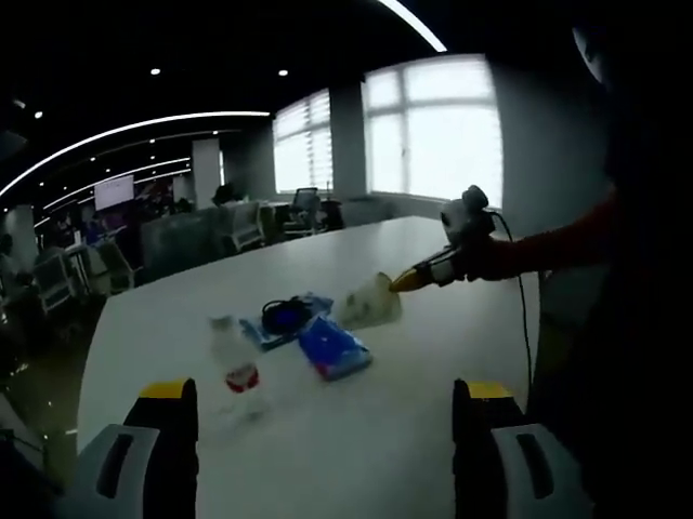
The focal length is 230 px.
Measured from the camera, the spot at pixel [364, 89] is 218cm away.
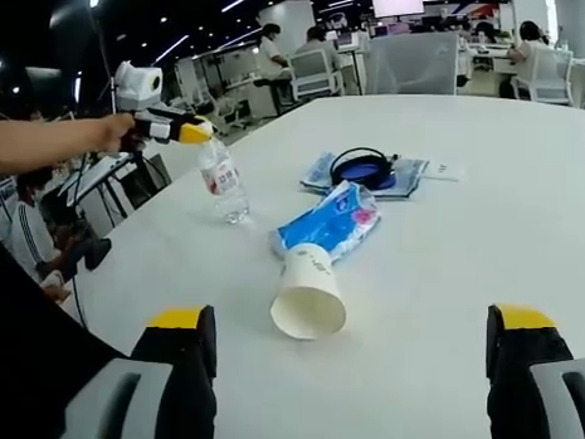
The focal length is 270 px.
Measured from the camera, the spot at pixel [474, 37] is 329cm away.
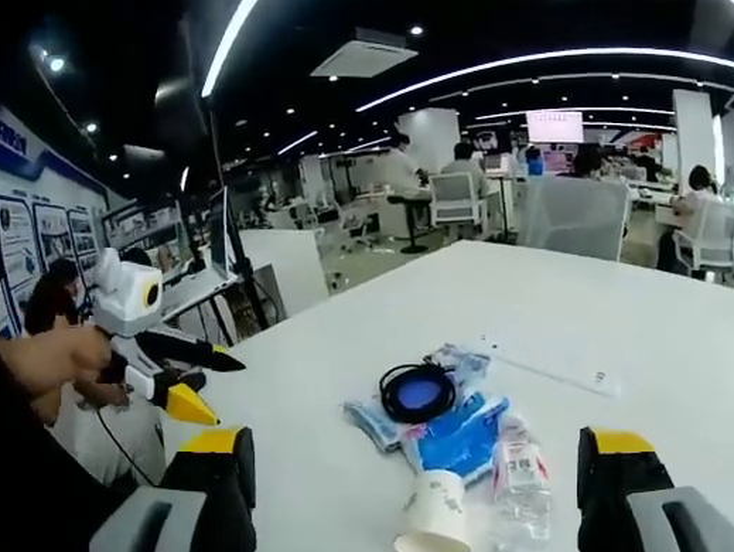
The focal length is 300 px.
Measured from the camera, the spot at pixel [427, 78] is 386cm away.
